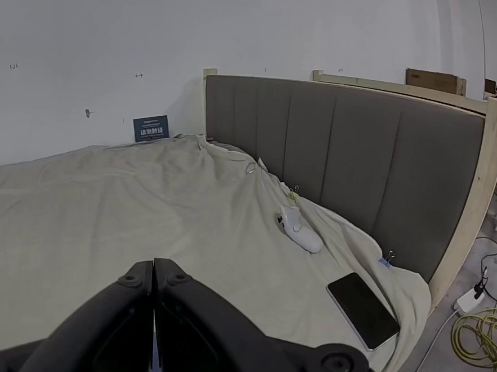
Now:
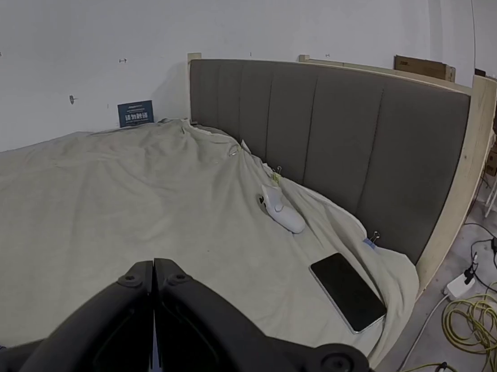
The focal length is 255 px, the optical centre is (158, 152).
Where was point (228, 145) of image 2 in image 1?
[245, 163]
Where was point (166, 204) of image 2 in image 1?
[185, 223]
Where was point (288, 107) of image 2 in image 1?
[306, 127]
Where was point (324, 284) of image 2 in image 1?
[341, 304]
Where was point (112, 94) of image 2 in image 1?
[128, 108]
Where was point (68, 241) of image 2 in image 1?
[87, 258]
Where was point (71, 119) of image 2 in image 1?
[86, 133]
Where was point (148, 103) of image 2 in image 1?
[164, 118]
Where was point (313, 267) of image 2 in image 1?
[330, 287]
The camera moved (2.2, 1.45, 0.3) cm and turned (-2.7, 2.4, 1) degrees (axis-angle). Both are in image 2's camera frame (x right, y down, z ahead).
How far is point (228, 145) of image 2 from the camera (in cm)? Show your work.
Same point in image 1: (245, 163)
Lens distortion: small
Without the rotation = (245, 163) rotated by (2.7, -2.4, -1) degrees = (233, 150)
Parallax in x = 233 - 228 = 5 px, too small to triangulate
Depth ~ 79.4 cm
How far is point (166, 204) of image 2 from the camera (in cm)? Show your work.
Same point in image 1: (185, 223)
Lens distortion: small
Without the rotation = (185, 223) rotated by (2.7, -2.4, -1) degrees = (175, 210)
Parallax in x = 175 - 166 = 9 px, too small to triangulate
Depth ~ 56.6 cm
